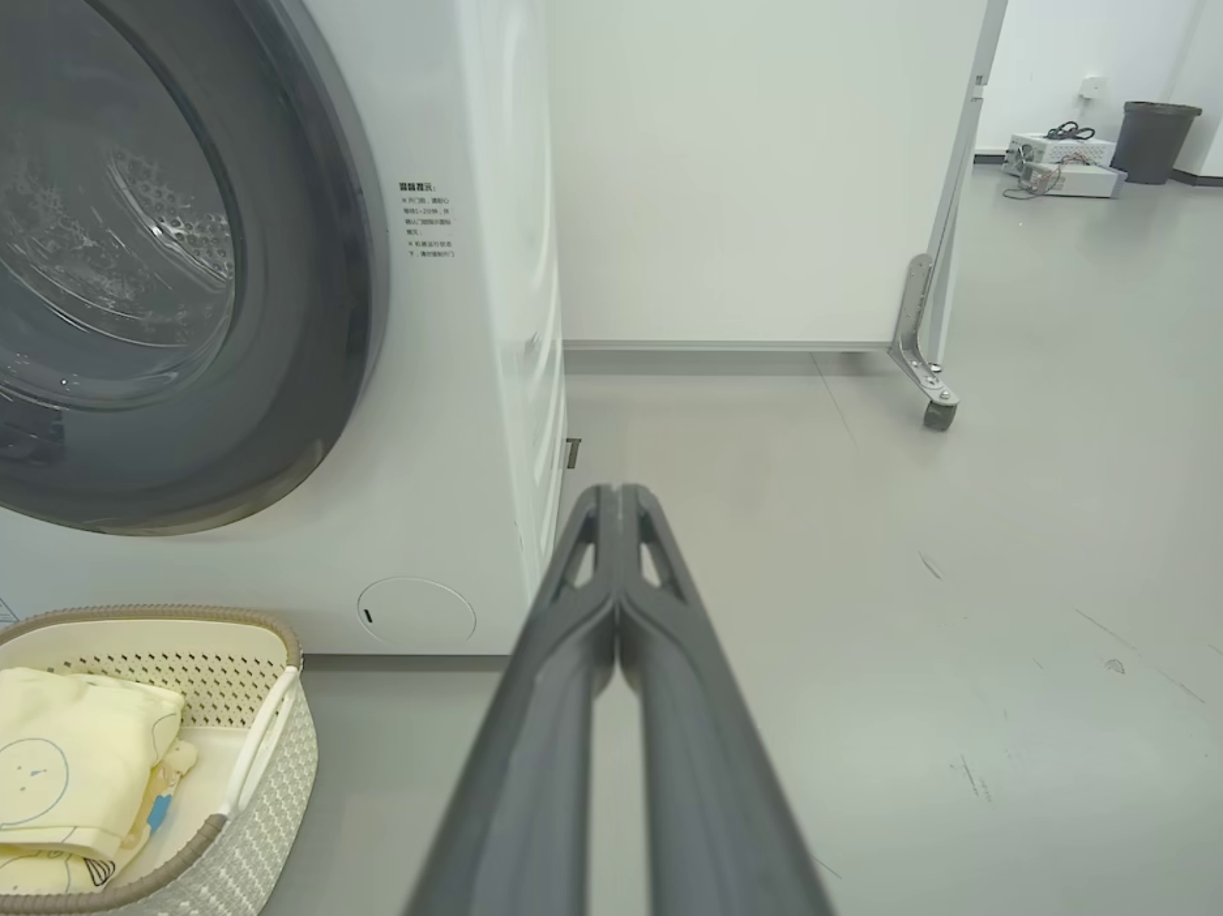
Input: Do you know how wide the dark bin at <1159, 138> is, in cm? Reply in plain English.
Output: Side to side, the width of the dark bin at <1159, 138> is about 22.3 centimeters.
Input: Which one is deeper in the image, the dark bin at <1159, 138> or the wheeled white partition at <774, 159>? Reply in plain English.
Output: Looking at the wheeled white partition at <774, 159> and the dark bin at <1159, 138>, the one further back is the dark bin.
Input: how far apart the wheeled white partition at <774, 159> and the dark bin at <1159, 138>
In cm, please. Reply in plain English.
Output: distance from the wheeled white partition at <774, 159> to the dark bin at <1159, 138> is roughly 237.0 centimeters
